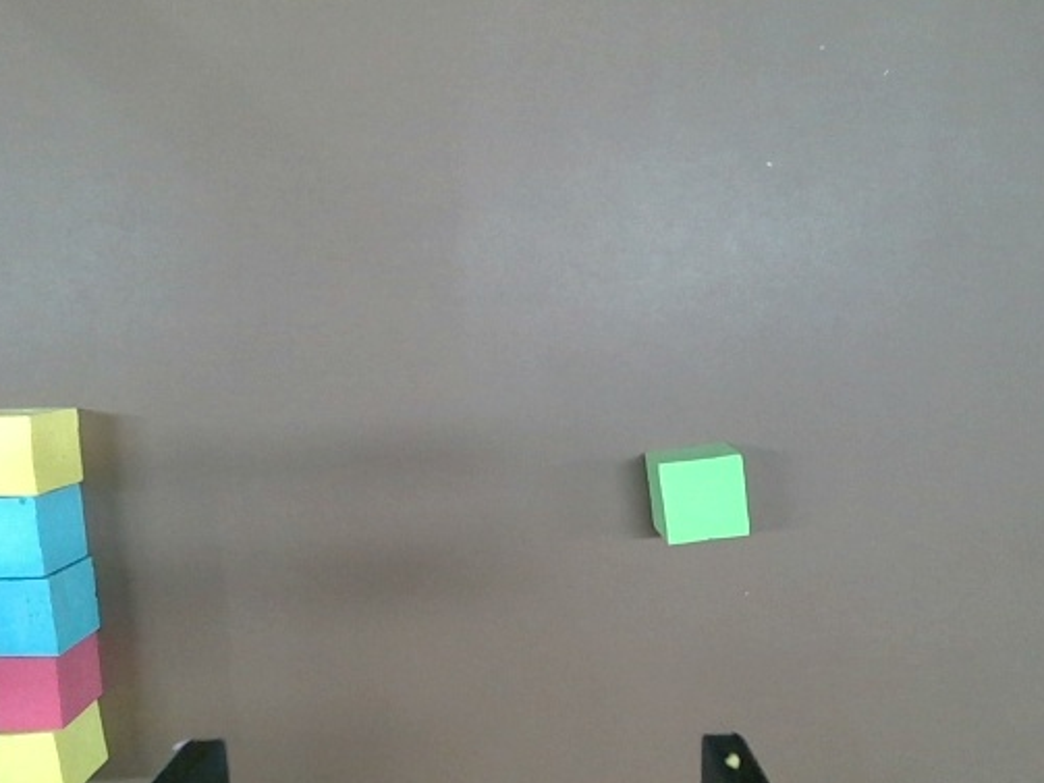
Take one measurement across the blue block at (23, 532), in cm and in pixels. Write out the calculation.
Actual size ≈ 6.1 cm
Edge pixels: (19, 496), (29, 577)
Size in pixels = √((29 − 19)² + (577 − 496)²) = 82 px
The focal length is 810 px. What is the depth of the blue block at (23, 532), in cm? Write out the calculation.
Distance from the camera = focal length × actual size ÷ size in pixels = 810 × 6.1 ÷ 82 = 60.3 cm
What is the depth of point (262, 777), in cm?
67.8
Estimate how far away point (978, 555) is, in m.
0.624
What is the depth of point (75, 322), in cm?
61.9
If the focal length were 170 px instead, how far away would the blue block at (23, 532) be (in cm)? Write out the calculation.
Distance from the camera = focal length × actual size ÷ size in pixels = 170 × 6.1 ÷ 82 = 12.6 cm
